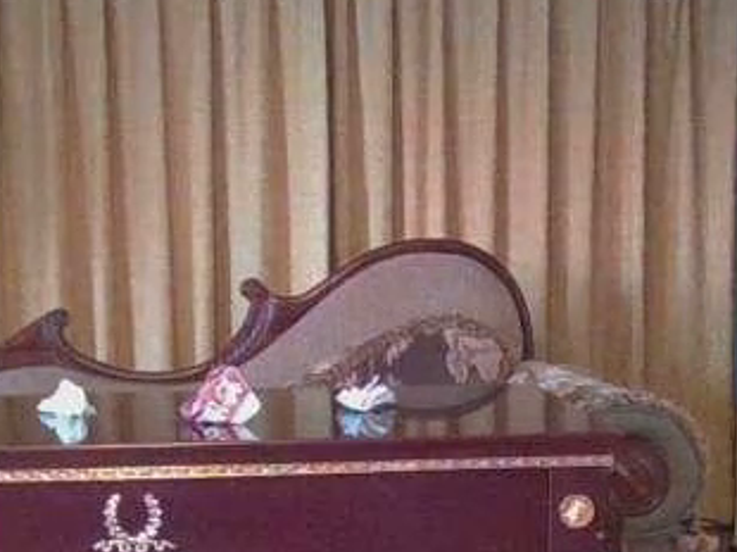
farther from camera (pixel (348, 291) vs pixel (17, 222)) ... pixel (17, 222)
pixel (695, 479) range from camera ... 6.2 ft
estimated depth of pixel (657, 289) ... 11.1 ft
